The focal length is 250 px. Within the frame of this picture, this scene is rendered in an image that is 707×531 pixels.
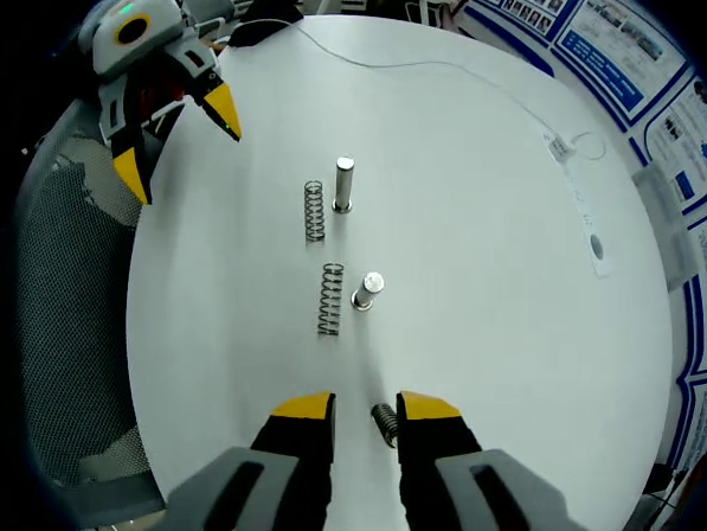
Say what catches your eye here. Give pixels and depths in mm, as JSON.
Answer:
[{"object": "spring-covered metal pin", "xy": [386, 424], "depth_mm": 135}]

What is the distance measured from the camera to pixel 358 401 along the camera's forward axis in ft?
0.538

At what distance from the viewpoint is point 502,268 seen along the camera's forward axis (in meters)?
0.208

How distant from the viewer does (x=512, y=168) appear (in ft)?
0.836

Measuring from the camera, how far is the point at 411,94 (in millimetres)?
279

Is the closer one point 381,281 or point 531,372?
point 381,281

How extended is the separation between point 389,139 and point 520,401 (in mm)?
296

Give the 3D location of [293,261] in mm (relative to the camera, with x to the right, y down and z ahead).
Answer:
(-47, -3, 192)

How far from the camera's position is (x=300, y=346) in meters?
0.173

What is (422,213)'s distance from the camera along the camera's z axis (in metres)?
0.217

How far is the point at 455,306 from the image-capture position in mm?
193

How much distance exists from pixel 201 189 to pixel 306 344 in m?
0.179

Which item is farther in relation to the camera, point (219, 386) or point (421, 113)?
point (421, 113)

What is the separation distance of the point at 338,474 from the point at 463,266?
0.204 m

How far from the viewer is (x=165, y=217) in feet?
0.640

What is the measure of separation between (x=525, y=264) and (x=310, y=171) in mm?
232

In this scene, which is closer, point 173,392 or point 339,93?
point 173,392

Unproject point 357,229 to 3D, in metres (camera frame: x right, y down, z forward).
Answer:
(0.003, -0.030, 0.206)
